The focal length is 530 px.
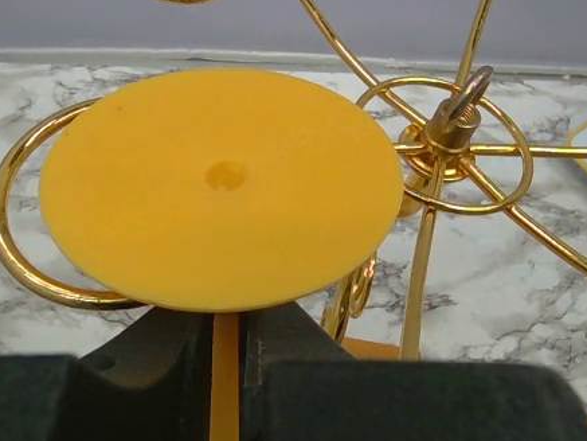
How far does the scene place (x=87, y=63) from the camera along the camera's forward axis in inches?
24.28

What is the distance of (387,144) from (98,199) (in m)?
0.059

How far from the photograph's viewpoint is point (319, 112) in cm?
11.7

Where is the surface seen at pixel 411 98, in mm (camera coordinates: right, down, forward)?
(149, -154, 669)

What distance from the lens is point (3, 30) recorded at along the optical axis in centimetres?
60.3

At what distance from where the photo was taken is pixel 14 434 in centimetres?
3.1

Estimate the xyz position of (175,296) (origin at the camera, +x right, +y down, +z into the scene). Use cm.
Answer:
(-1.9, 1.2, 8.4)

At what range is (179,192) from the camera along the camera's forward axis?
10.0 cm

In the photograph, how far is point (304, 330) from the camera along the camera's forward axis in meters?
0.090

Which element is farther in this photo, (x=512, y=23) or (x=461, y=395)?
(x=512, y=23)

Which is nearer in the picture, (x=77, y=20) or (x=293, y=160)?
(x=293, y=160)

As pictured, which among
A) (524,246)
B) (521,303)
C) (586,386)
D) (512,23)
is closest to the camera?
(586,386)

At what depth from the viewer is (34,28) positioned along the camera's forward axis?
60.8 centimetres

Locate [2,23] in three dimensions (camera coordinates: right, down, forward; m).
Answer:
(-0.348, -0.235, 0.595)

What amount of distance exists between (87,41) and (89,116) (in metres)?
0.596

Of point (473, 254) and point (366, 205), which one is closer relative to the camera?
point (366, 205)

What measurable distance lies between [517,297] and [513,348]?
55 mm

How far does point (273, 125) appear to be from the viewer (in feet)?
0.372

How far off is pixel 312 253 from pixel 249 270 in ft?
0.037

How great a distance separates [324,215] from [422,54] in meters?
0.689

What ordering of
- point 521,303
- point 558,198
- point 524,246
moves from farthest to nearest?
1. point 558,198
2. point 524,246
3. point 521,303

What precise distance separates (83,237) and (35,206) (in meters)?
0.451

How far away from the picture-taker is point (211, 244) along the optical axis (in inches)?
3.61
